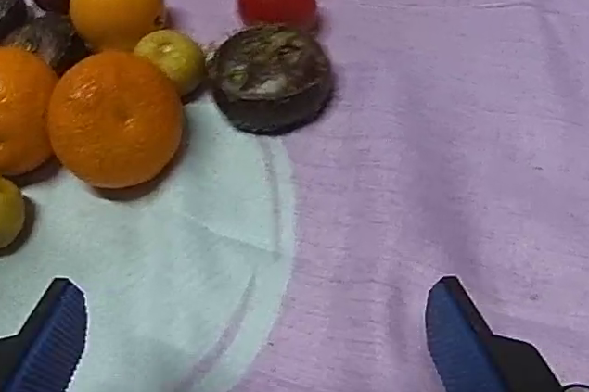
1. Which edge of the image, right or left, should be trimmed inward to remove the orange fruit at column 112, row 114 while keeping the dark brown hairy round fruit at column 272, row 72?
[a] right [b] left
[b]
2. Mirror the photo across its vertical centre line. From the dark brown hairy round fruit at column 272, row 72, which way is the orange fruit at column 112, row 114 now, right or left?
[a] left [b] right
[b]
